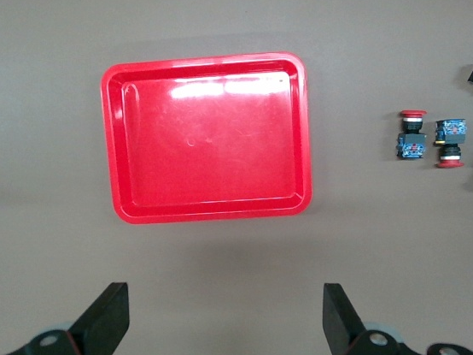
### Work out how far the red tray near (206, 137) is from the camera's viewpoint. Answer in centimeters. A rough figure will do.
Maybe 57 cm.

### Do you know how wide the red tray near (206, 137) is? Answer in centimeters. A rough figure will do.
Close to 33 cm.

